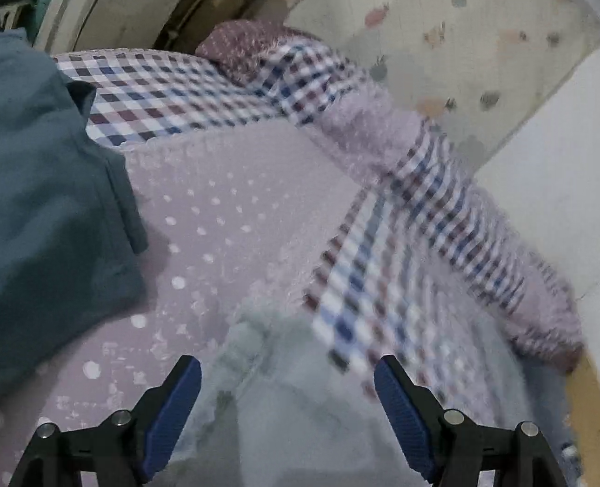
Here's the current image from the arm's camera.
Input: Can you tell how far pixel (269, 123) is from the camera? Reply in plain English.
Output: About 55.1 cm from the camera.
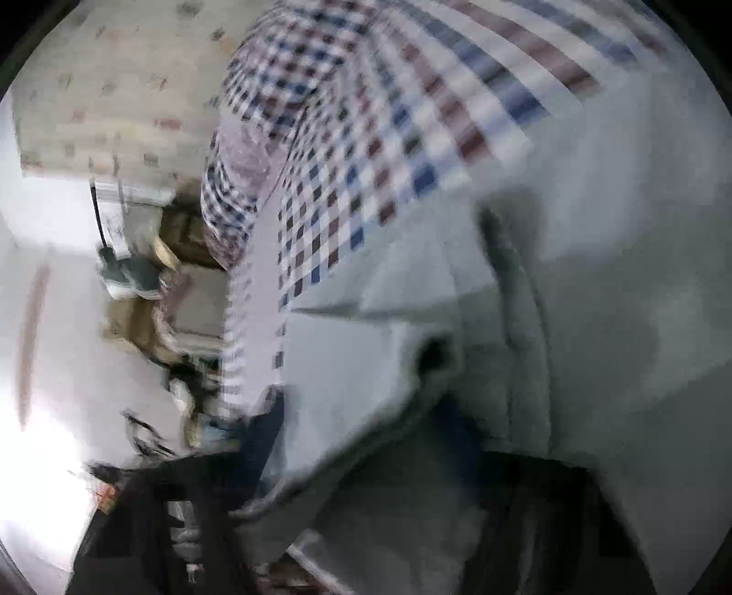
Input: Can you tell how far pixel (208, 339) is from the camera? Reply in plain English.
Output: About 120.0 cm from the camera.
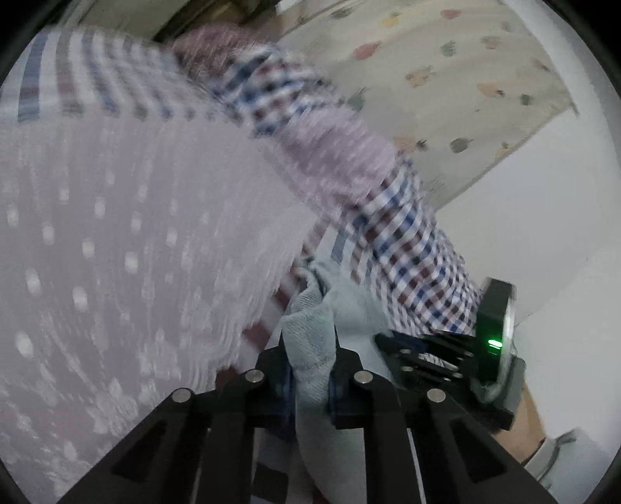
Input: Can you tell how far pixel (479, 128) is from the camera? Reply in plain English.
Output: About 73.6 cm from the camera.
